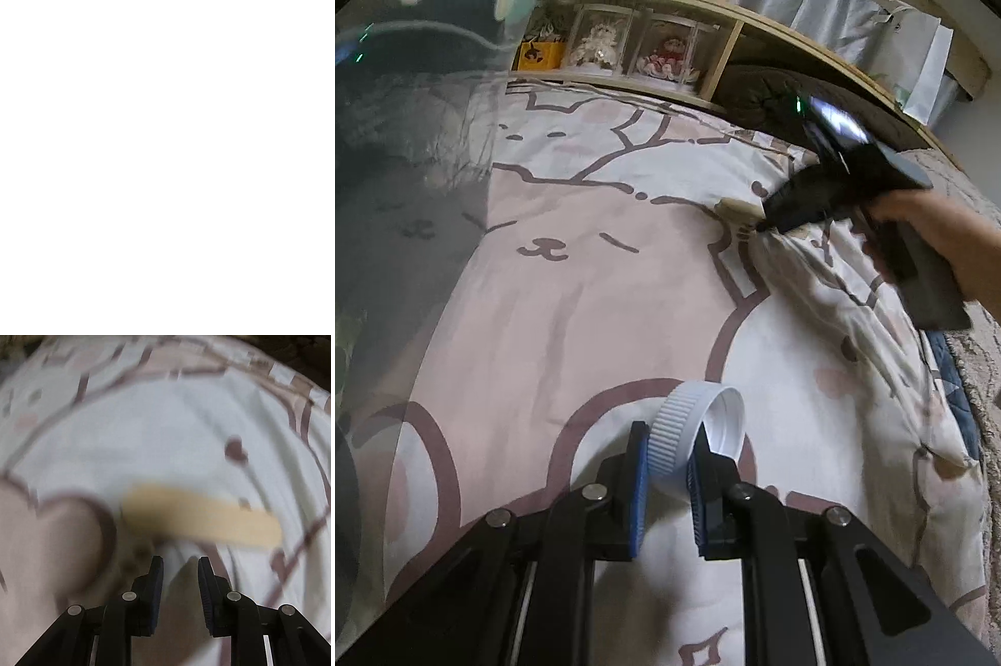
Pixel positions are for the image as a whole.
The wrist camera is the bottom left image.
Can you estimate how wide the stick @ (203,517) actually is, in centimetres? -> 4.0
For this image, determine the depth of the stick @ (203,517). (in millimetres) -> 144
